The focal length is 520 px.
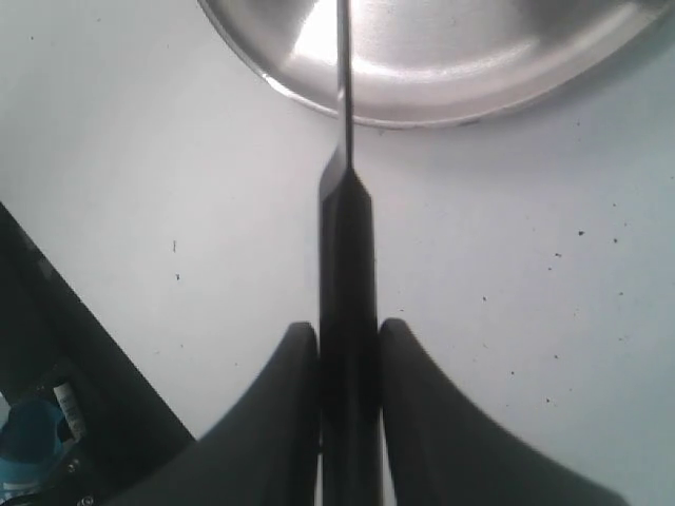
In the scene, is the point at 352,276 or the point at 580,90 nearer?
the point at 352,276

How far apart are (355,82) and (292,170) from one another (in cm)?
5.8

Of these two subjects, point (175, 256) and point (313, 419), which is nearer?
point (313, 419)

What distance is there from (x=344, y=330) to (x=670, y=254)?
17.6 centimetres

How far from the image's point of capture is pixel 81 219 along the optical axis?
1.146ft

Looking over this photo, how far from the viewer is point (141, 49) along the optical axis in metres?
0.307

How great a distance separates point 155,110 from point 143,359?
0.163 metres

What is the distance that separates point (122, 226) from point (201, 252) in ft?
0.204

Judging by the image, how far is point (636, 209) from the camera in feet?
0.720

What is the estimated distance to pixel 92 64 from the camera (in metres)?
0.324

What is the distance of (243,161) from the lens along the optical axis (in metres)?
0.292

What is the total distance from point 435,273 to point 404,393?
17.6 centimetres

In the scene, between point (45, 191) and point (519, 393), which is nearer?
point (519, 393)

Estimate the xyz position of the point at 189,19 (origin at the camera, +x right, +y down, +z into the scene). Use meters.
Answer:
(-0.082, -0.117, 0.291)

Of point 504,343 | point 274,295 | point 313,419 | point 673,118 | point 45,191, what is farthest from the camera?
point 45,191

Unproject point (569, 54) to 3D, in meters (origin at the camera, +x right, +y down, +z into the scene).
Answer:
(0.095, -0.072, 0.216)

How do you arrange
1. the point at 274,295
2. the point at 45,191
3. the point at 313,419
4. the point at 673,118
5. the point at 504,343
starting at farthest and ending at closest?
the point at 45,191
the point at 274,295
the point at 504,343
the point at 673,118
the point at 313,419

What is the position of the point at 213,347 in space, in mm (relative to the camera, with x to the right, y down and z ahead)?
(-76, 72, 322)

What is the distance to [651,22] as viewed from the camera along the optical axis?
20.6 centimetres

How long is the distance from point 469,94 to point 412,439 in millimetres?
191

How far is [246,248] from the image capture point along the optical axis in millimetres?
301

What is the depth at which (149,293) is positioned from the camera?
336 mm

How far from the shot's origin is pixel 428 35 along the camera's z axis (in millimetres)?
239
